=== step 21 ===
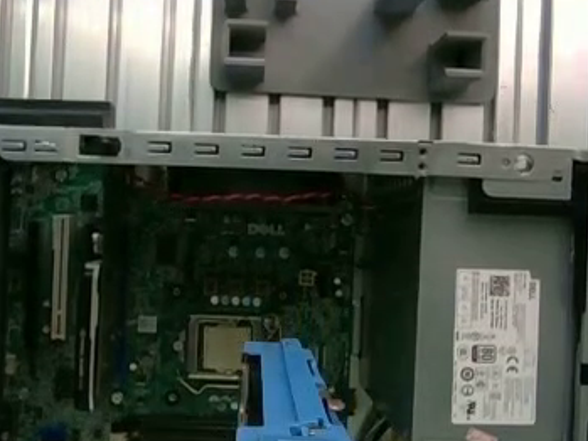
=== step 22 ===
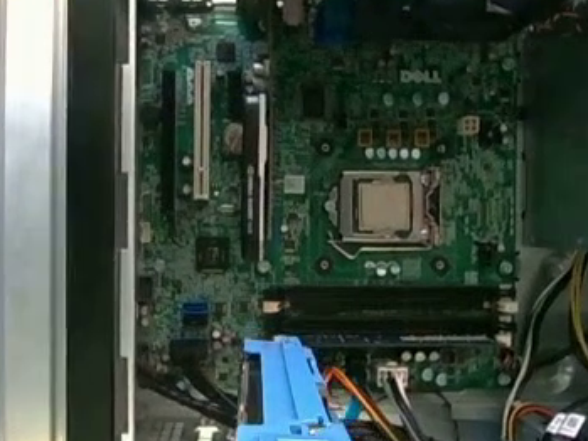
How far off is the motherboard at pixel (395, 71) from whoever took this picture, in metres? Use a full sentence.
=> In camera coordinates, the motherboard at pixel (395, 71) has a depth of 0.434 m.
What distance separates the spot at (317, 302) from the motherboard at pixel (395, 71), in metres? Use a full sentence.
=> Going straight from the spot at (317, 302) to the motherboard at pixel (395, 71) covers 0.155 m.
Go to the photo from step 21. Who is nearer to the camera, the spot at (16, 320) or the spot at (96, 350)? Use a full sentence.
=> Checking the spot at (16, 320) against the spot at (96, 350), the one with less depth is the spot at (96, 350).
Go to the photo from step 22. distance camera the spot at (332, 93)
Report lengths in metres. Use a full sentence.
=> The distance from the camera to the spot at (332, 93) comes out to 0.431 m.
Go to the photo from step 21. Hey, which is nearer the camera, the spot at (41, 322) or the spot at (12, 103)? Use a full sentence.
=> Comparing how far the spot at (41, 322) and the spot at (12, 103) are from the camera, the nearer is the spot at (12, 103).
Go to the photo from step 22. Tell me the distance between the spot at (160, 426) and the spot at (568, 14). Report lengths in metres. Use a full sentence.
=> The vector from the spot at (160, 426) to the spot at (568, 14) has a length of 0.342 m.
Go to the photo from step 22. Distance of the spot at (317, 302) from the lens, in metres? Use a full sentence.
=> The picture puts the spot at (317, 302) at a depth of 0.422 m.
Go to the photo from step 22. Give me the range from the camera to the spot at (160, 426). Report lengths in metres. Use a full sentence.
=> The estimated depth of the spot at (160, 426) from the camera is 0.407 m.
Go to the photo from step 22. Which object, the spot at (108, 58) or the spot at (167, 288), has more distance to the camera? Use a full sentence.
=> Comparing the spot at (167, 288) and the spot at (108, 58), the more distant object is the spot at (167, 288).
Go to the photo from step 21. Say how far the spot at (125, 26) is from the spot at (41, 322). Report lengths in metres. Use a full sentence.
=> A string stretched from the spot at (125, 26) to the spot at (41, 322) would measure 0.220 m.
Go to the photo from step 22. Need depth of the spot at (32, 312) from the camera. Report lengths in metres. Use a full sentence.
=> The spot at (32, 312) sits 0.430 m from the camera.
